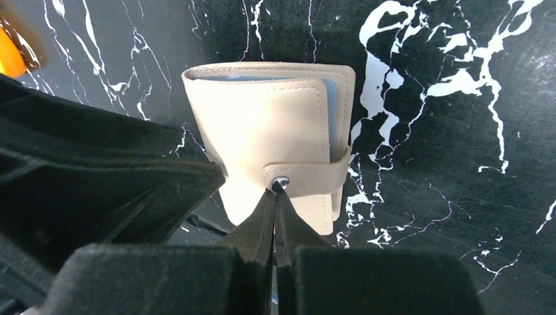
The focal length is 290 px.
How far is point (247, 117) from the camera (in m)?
0.126
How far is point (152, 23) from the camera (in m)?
0.167
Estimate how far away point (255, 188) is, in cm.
15.1
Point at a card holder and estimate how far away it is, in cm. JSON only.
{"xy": [271, 107], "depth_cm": 12.3}
